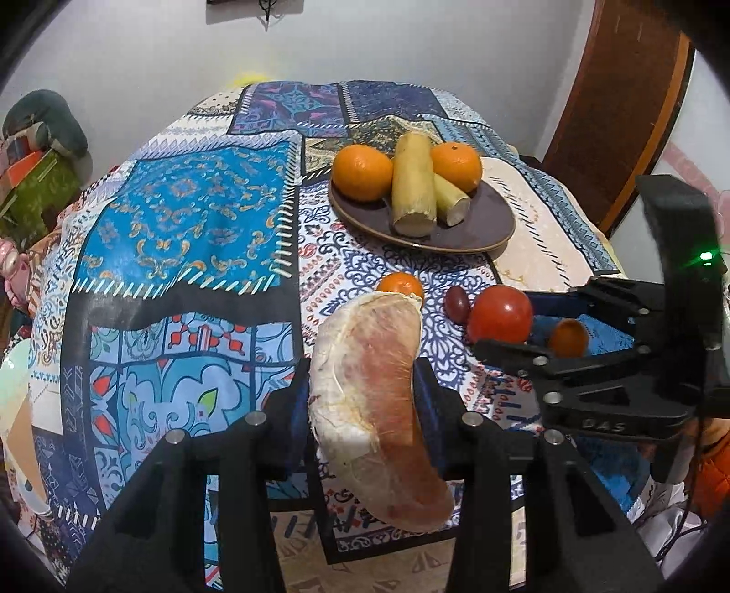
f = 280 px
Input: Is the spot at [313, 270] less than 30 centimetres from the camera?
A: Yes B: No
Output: A
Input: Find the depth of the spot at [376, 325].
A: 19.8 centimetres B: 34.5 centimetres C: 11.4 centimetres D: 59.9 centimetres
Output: C
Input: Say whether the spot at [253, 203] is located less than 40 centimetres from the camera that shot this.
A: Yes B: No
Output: A
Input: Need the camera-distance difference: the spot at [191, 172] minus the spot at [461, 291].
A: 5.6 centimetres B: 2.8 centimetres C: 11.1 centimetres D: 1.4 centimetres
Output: A
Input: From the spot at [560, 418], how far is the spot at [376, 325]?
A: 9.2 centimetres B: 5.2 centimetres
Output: A
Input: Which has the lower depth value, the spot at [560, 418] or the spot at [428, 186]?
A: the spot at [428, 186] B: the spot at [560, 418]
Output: B
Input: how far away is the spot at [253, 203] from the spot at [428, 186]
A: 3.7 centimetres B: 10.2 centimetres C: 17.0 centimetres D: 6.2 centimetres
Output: C
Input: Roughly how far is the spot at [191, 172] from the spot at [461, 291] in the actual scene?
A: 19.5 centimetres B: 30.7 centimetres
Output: B
